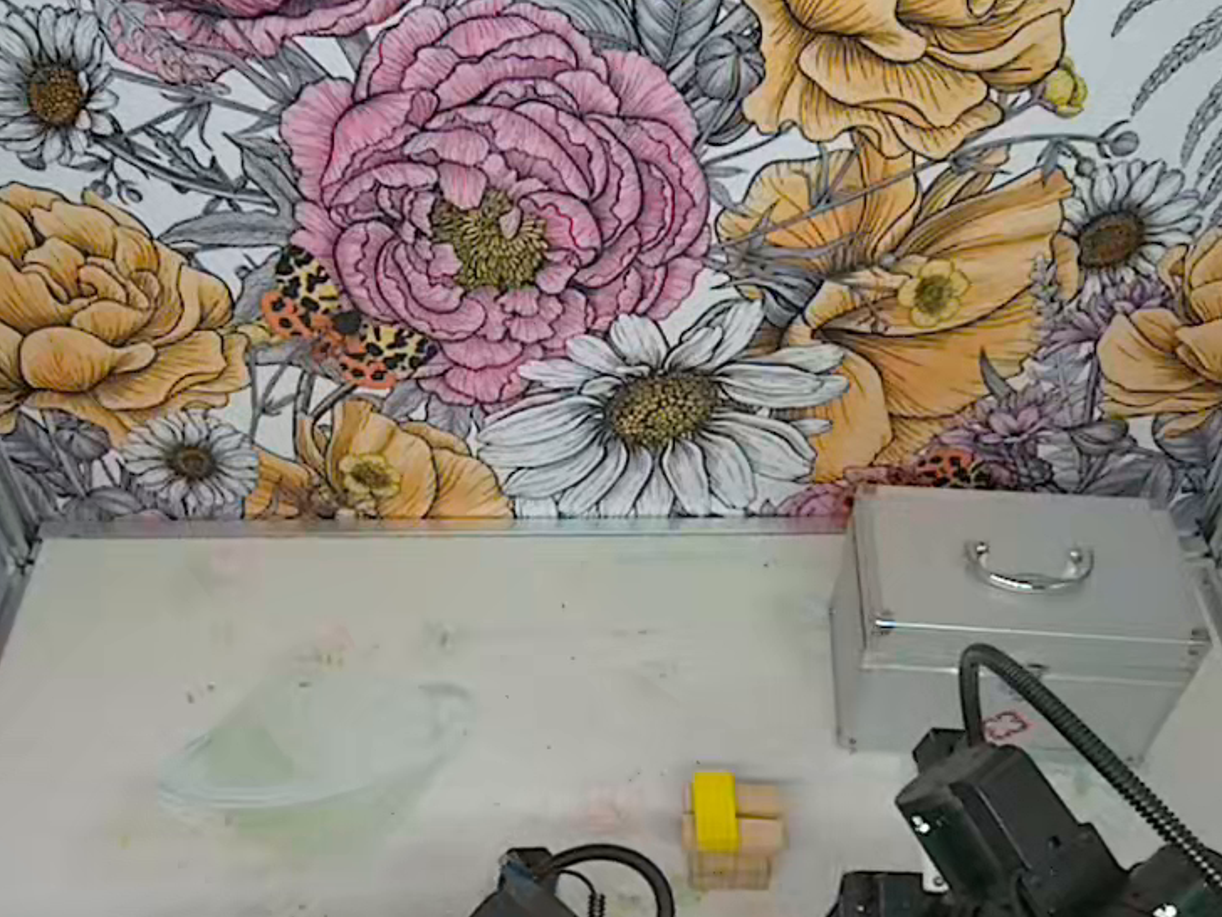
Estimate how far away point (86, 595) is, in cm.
116.0
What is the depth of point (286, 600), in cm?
119.2
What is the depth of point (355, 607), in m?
1.175
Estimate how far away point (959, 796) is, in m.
0.597
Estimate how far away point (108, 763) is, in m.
1.061
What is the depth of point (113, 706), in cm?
111.3
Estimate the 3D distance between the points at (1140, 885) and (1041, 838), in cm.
4.8
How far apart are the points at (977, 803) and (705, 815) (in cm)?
38.3
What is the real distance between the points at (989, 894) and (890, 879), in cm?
10.1
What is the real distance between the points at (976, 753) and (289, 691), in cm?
67.0
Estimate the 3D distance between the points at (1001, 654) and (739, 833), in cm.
38.7
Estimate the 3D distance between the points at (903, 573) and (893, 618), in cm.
4.8
